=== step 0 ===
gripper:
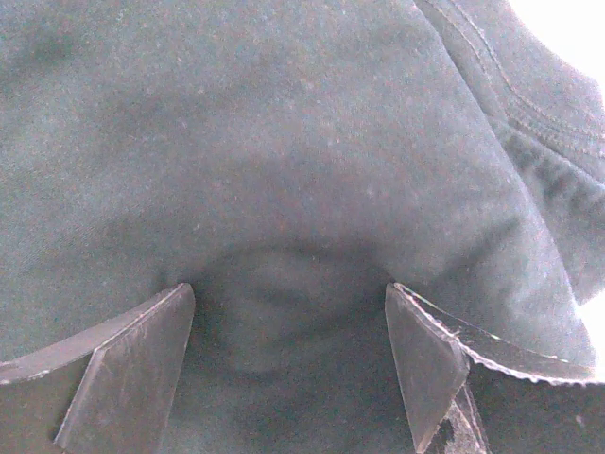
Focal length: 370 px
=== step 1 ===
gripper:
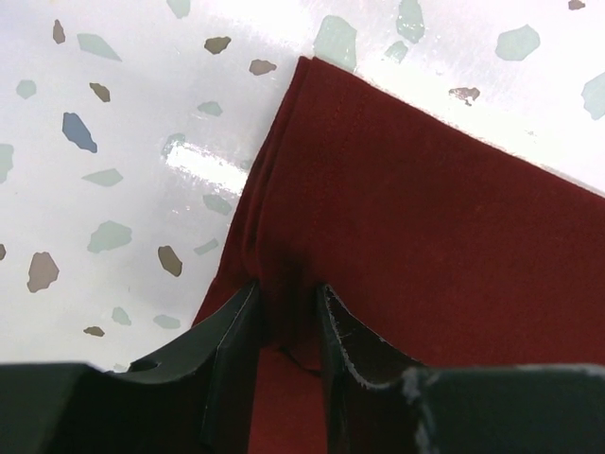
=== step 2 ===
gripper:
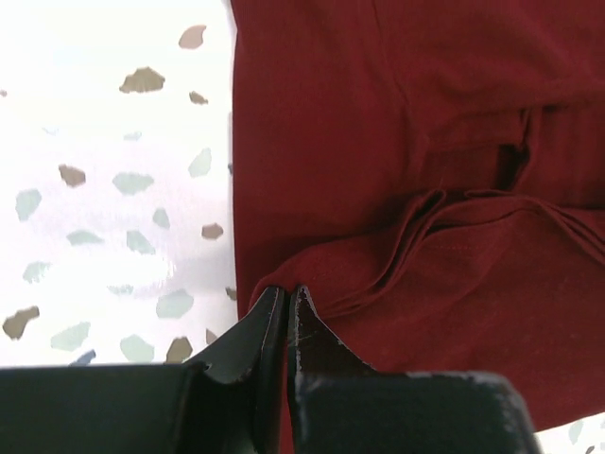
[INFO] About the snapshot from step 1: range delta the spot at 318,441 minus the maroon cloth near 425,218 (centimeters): 3
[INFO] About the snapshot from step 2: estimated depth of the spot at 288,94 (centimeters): 16
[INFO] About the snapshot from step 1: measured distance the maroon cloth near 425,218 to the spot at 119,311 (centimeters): 13
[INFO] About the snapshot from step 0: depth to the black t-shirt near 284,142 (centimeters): 14
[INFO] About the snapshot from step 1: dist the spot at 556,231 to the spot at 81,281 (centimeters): 19
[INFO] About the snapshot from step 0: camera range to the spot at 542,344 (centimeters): 15
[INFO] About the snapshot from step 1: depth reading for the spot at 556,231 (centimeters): 14
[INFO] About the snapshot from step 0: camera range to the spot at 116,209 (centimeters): 14
